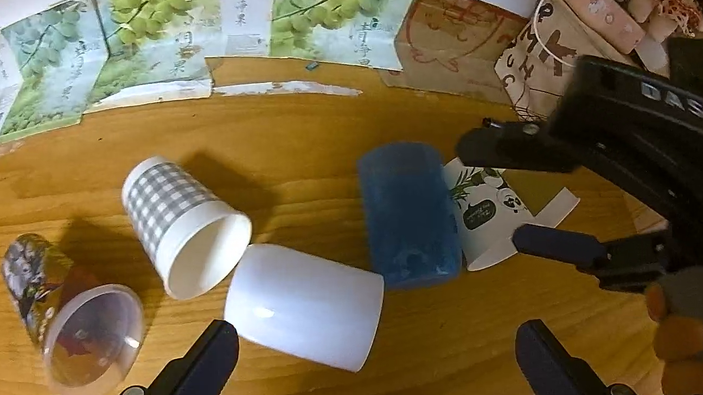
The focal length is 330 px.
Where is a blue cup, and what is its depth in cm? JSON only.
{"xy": [409, 215], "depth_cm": 23.0}
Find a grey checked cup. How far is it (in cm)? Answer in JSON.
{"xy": [184, 226], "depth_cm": 16.4}
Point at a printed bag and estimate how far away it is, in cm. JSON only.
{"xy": [542, 66], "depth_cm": 33.2}
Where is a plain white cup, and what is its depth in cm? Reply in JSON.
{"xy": [304, 305], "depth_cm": 18.1}
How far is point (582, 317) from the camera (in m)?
0.301
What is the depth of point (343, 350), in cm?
18.3
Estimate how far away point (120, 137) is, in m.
0.237
